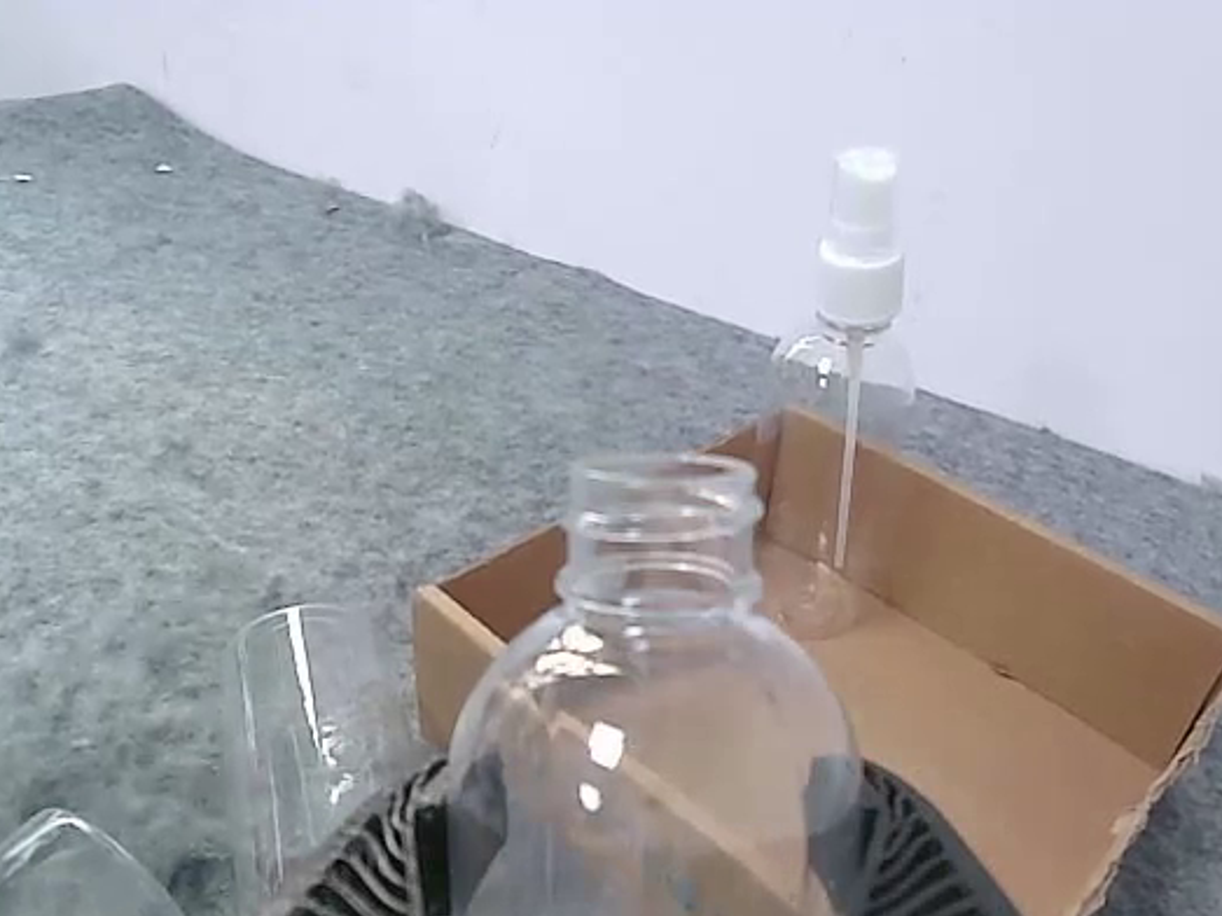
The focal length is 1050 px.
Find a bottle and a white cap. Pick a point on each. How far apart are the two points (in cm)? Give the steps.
Bottle: at (842, 368), depth ≈ 32.7 cm
White cap: at (861, 262), depth ≈ 30.3 cm
Difference in the image plane ≈ 2.6 cm
Depth difference = 32.7 − 30.3 = 2.4 cm
Straight-line distance = √(difference in the image plane² + depth difference²) = √(2.6² + 2.4²) = 3.5 cm
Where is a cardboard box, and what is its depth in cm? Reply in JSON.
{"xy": [1012, 671], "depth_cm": 37.9}
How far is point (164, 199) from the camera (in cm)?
61.9
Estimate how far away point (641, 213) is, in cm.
59.3
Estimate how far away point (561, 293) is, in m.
0.587
